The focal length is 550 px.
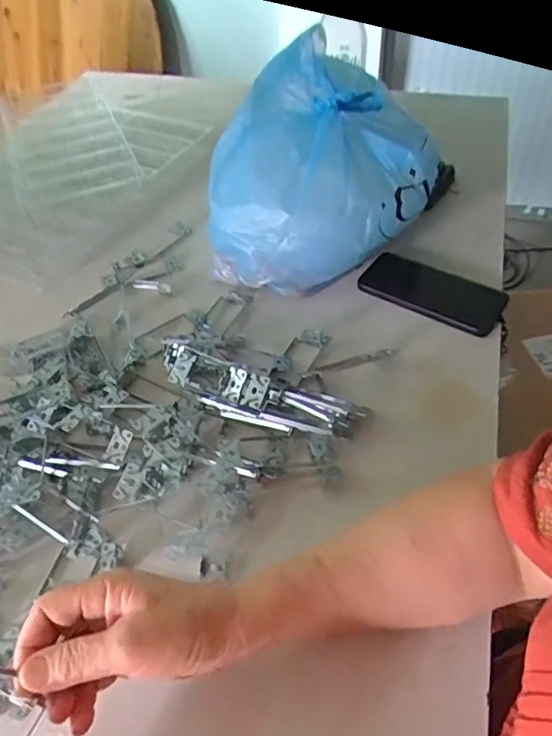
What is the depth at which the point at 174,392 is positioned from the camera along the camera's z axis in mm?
567

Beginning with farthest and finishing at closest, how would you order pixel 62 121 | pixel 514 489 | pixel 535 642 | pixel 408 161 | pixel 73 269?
pixel 62 121 > pixel 73 269 > pixel 408 161 > pixel 514 489 > pixel 535 642

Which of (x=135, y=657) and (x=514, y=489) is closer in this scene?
(x=135, y=657)

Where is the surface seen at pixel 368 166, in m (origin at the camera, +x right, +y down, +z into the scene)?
(0.108, -0.236, 0.640)

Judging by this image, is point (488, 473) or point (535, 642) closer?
point (535, 642)

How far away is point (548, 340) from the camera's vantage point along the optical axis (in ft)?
3.56

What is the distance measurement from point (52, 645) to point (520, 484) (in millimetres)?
319

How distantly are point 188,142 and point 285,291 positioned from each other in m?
0.40

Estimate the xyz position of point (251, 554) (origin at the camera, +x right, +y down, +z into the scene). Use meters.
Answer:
(-0.020, 0.156, 0.456)

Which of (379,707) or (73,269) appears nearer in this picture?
(379,707)

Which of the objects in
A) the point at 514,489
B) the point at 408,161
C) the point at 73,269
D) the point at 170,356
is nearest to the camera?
the point at 514,489

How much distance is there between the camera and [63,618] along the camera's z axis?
13.54 inches

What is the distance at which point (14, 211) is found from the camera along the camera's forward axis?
2.405 feet

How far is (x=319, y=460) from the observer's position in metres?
0.51

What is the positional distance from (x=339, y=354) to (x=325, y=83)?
13.48 inches

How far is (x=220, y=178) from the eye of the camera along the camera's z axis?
0.66 metres

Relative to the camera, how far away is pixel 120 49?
1.78 meters

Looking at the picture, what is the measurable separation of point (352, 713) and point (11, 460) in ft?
1.19

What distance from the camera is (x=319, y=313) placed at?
2.151 ft

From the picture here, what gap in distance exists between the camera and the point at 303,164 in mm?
615

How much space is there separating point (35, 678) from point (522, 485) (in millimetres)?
328

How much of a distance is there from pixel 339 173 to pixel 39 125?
694mm

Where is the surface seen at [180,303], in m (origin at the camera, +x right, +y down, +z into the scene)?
(-0.123, -0.084, 0.705)
